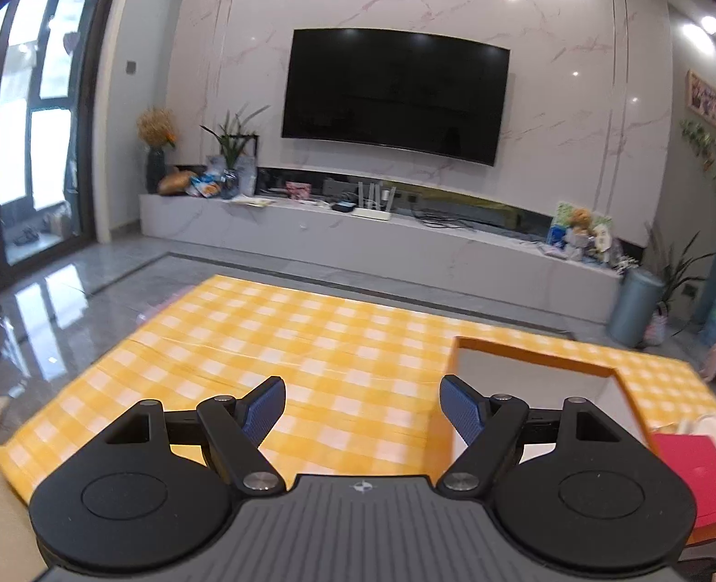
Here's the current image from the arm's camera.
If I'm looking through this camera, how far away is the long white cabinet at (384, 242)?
About 1.73 m

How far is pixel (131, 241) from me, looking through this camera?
About 1.92 m

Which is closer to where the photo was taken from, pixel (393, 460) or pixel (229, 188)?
Pixel (393, 460)

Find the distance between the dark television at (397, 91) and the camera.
About 1.53 m

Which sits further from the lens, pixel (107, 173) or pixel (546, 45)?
Pixel (107, 173)

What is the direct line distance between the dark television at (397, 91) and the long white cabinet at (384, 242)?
About 0.80 m

